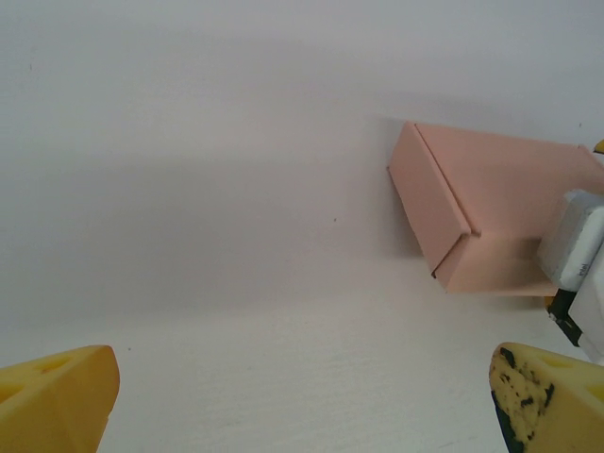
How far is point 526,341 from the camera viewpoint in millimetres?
261

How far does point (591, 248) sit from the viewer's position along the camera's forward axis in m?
0.162

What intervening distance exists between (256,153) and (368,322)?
13.5 centimetres

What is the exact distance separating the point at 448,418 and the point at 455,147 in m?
0.168

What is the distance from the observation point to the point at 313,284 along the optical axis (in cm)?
23.4

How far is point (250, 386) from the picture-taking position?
0.205 metres

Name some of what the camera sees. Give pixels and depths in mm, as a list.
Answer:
- paper box (491, 204): 199 mm

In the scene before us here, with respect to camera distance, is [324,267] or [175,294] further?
[324,267]

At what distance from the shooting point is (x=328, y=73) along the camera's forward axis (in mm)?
295

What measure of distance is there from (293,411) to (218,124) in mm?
188

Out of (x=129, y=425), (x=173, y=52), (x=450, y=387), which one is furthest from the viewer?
(x=173, y=52)

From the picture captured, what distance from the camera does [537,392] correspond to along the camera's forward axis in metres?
0.076

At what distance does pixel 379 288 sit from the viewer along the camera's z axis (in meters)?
0.245

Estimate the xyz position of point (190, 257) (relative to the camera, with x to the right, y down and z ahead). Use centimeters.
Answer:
(-6.5, 1.8, 22.0)

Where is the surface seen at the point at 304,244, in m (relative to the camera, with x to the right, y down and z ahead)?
(0.004, 0.012, 0.242)

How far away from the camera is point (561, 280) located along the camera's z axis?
0.559ft

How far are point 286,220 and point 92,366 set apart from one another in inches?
6.64

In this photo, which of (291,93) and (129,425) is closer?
(129,425)
